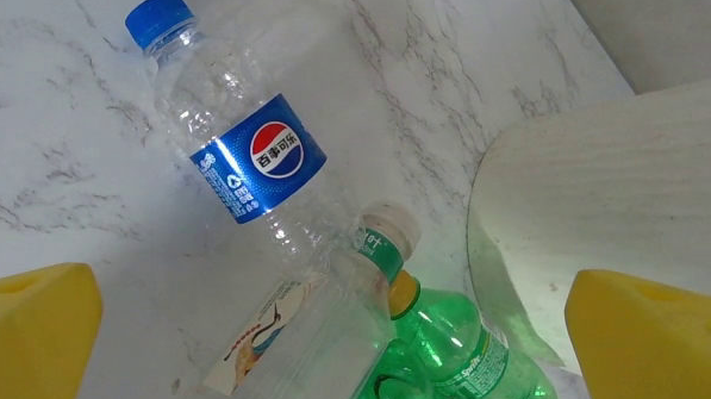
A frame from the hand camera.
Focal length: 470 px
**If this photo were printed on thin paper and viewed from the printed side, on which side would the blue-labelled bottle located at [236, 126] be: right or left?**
left

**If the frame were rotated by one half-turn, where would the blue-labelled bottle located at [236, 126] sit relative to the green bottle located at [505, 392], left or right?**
right

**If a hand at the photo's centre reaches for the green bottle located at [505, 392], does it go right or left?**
right

